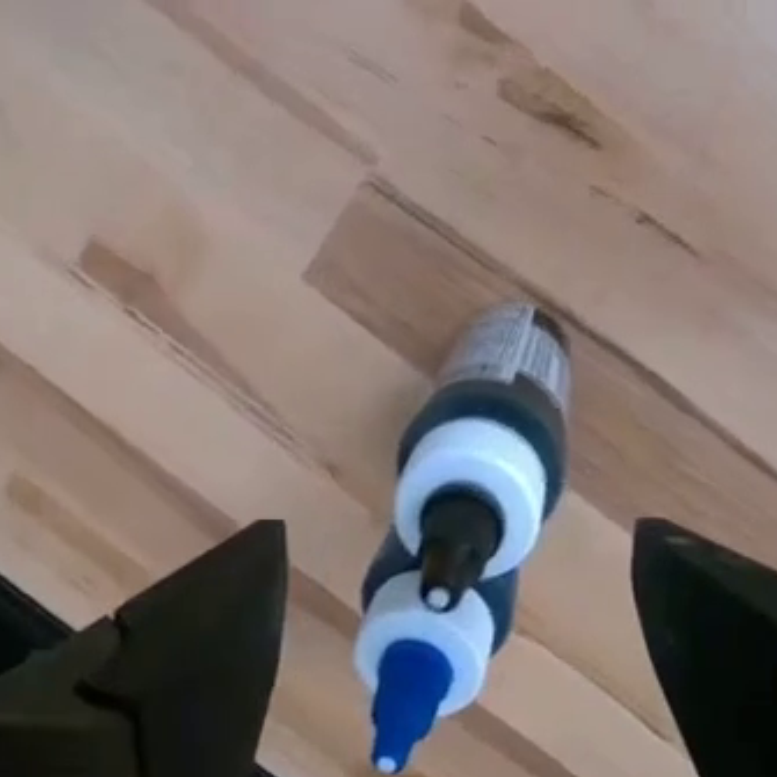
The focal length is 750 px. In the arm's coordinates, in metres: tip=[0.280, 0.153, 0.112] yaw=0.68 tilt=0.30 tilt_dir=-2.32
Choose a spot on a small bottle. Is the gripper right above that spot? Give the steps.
Small bottle: at (481, 485)
Going straight down, the gripper lands at: (495, 466)
Offset right in the image ~ -0.002 m
Offset up in the image ~ -0.004 m
Image right, in the arm's axes = (cos(yaw), sin(yaw)) = (cos(0.68), sin(0.68)) = (0.778, 0.629)
Image up, in the arm's axes = (-sin(yaw), cos(yaw)) = (-0.629, 0.778)
Move = offset right * image right + offset up * image up = -0.002 * (0.778, 0.629) + (-0.004) * (-0.629, 0.778) = (0.001, -0.004) m
New position = tip + move = (0.280, 0.153) + (0.001, -0.004) = (0.281, 0.149) m
Distance to move = sqrt(0.001**2 + (-0.004)**2) = 0.004 m
Lined up (within 0.02 m)? 0.004 < 0.02, so yes
